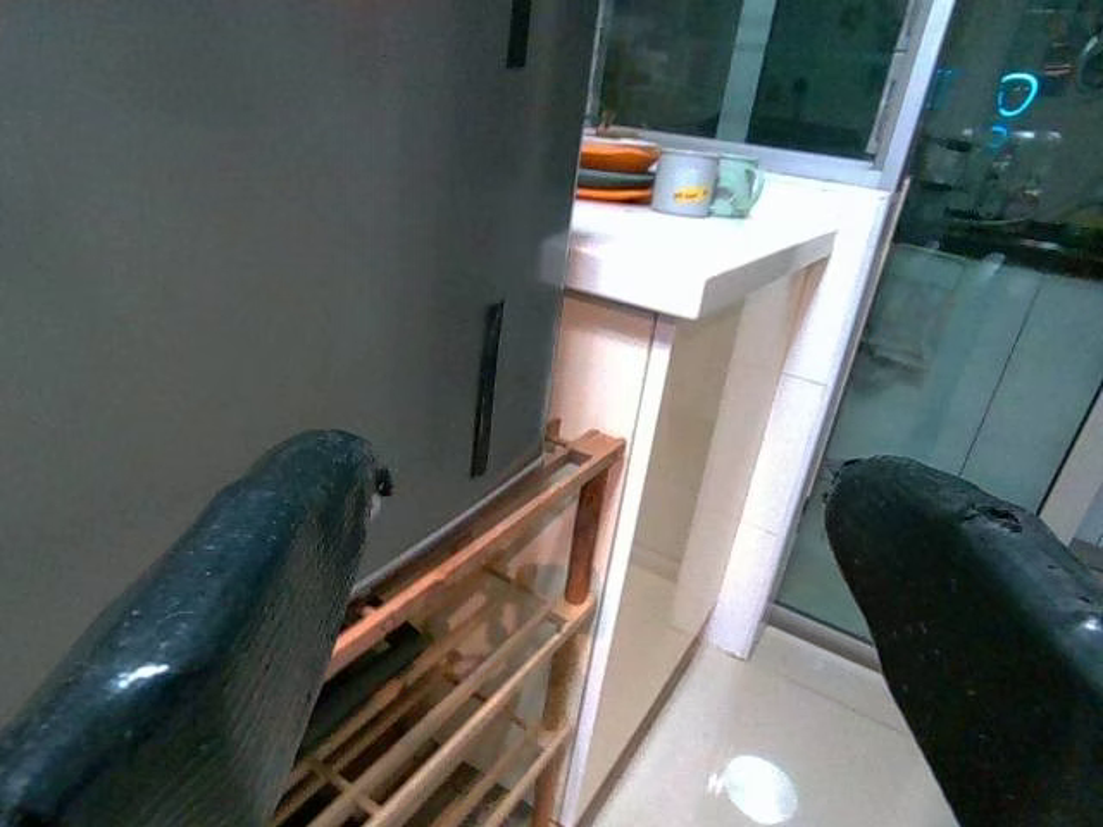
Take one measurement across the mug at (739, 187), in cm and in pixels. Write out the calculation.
True span ≈ 6.2 cm
Endpoints: (717, 184), (761, 191)
Span in the image = √((761 − 717)² + (191 − 184)²) = 45 px
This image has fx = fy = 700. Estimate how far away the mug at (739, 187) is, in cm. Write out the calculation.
Depth = focal length × true span ÷ span in the image = 700 × 6.2 ÷ 45 = 96.4 cm
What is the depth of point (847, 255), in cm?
97.7
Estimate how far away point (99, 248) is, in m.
0.219
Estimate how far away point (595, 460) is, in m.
0.589
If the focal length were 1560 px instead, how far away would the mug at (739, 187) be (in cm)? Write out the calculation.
Depth = focal length × true span ÷ span in the image = 1560 × 6.2 ÷ 45 = 214.9 cm
